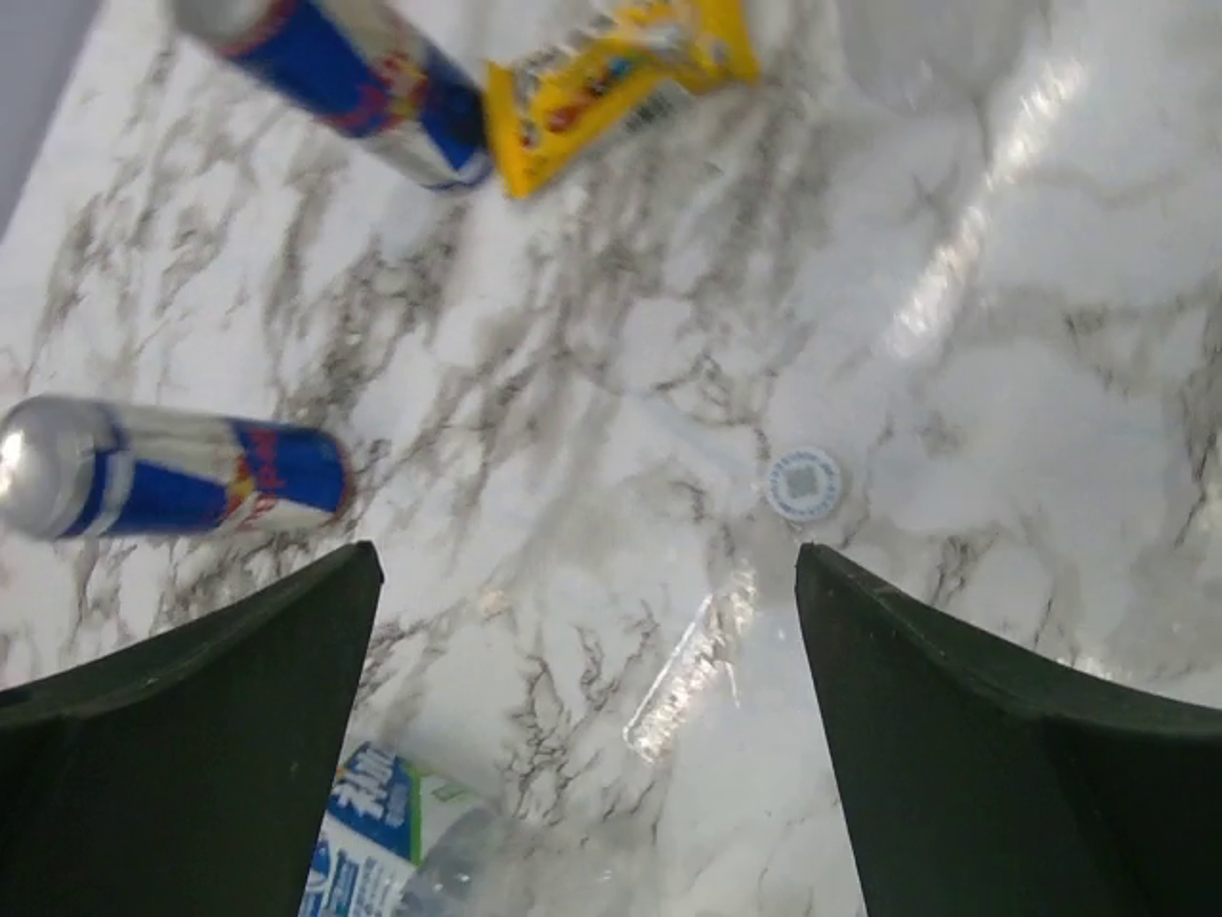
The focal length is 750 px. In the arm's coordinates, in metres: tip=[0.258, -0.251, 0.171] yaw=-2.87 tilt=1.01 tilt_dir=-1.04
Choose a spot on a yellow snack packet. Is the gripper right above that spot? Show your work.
Yellow snack packet: at (621, 71)
Spot straight below the gripper: (756, 546)
Error right in the picture ≈ -0.044 m
Error up in the picture ≈ 0.189 m
Picture right, in the arm's axes = (cos(yaw), sin(yaw)) = (cos(-2.87), sin(-2.87)) = (-0.963, -0.268)
Picture up, in the arm's axes = (-sin(yaw), cos(yaw)) = (0.268, -0.963)
Move = error right × picture right + error up × picture up = -0.044 × (-0.963, -0.268) + 0.189 × (0.268, -0.963) = (0.093, -0.170) m
New position = tip + move = (0.258, -0.251) + (0.093, -0.170) = (0.351, -0.421) m
Length of the move = √(0.093² + (-0.170)²) = 0.194 m
Lined up (within 0.02 m)? 0.194 ≥ 0.02, so no
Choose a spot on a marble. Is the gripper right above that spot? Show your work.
Marble: at (961, 297)
Spot straight below the gripper: (756, 546)
Error right in the picture ≈ 0.079 m
Error up in the picture ≈ 0.092 m
Picture right, in the arm's axes = (cos(yaw), sin(yaw)) = (cos(-2.87), sin(-2.87)) = (-0.963, -0.268)
Picture up, in the arm's axes = (-sin(yaw), cos(yaw)) = (0.268, -0.963)
Move = error right × picture right + error up × picture up = 0.079 × (-0.963, -0.268) + 0.092 × (0.268, -0.963) = (-0.051, -0.110) m
New position = tip + move = (0.258, -0.251) + (-0.051, -0.110) = (0.207, -0.361) m
Length of the move = √((-0.051)² + (-0.110)²) = 0.121 m
Lined up (within 0.02 m)? 0.121 ≥ 0.02, so no
